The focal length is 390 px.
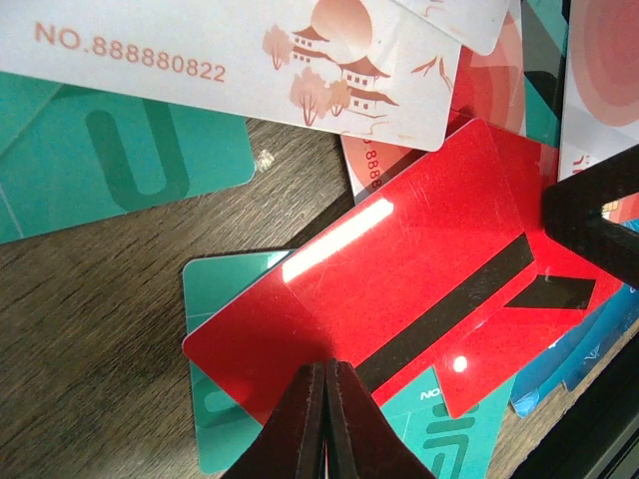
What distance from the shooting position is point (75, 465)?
0.258 feet

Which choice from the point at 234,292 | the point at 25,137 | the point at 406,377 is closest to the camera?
the point at 25,137

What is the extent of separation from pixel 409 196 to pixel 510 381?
0.276ft

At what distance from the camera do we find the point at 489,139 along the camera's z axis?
96 mm

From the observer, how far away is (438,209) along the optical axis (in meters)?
0.10

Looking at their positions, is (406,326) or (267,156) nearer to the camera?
(267,156)

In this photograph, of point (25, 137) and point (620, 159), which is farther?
point (620, 159)

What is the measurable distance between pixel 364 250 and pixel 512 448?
0.377 ft

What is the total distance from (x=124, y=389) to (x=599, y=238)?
11.7cm

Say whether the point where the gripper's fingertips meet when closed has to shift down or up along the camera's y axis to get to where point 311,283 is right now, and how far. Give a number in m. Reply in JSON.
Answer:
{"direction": "up", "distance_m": 0.026}

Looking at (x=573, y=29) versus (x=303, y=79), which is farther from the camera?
(x=573, y=29)

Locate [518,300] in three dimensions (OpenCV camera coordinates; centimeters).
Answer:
(5.9, 1.8, 11.8)

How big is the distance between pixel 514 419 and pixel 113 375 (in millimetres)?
137

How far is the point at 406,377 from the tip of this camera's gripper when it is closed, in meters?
0.03

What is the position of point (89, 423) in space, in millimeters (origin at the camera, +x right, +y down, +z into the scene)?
(-47, 36, 78)

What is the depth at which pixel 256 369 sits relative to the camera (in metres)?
0.09

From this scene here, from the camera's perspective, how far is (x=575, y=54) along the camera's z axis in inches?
4.06

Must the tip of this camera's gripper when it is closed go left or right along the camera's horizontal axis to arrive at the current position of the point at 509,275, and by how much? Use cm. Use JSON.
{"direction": "right", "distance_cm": 5.3}

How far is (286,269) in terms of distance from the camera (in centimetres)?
8.5

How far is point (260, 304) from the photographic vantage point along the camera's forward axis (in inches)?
3.36

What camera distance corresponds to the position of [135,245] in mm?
73

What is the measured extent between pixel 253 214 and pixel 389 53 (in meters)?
0.04

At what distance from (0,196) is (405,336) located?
9.0cm

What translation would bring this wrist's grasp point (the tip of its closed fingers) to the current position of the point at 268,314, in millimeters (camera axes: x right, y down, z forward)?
(-13, -19, -8)

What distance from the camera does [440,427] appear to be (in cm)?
12.4

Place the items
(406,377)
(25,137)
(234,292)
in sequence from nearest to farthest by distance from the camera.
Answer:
(25,137) < (234,292) < (406,377)

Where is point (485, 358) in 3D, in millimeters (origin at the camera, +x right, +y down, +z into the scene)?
(50, 36, 121)
